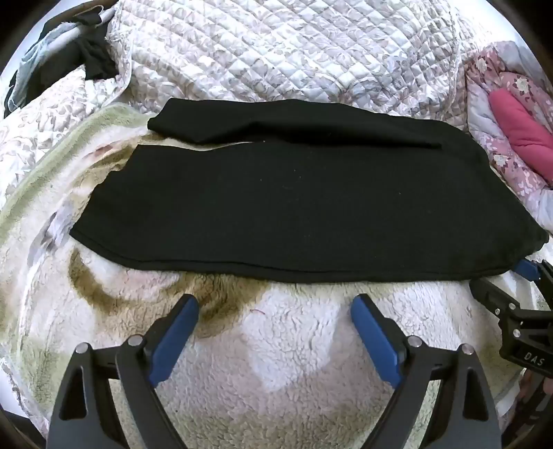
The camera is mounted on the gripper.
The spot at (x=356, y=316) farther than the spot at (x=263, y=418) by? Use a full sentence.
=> The offset in depth of the spot at (x=356, y=316) relative to the spot at (x=263, y=418) is 2.5 cm.
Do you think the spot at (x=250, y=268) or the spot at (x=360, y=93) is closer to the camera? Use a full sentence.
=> Of the spot at (x=250, y=268) and the spot at (x=360, y=93), the shallower in depth is the spot at (x=250, y=268).
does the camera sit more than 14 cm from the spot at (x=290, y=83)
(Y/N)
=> Y
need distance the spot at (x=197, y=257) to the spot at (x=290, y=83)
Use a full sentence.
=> The distance separating the spot at (x=197, y=257) and the spot at (x=290, y=83) is roughly 38.4 cm.
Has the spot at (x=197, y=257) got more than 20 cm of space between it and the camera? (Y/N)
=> N
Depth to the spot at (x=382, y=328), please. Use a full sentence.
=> The distance between the lens and the spot at (x=382, y=328) is 7.5 cm.
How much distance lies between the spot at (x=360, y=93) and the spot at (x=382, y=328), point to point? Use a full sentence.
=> As the crow flies, the spot at (x=360, y=93) to the spot at (x=382, y=328) is 44.5 cm.
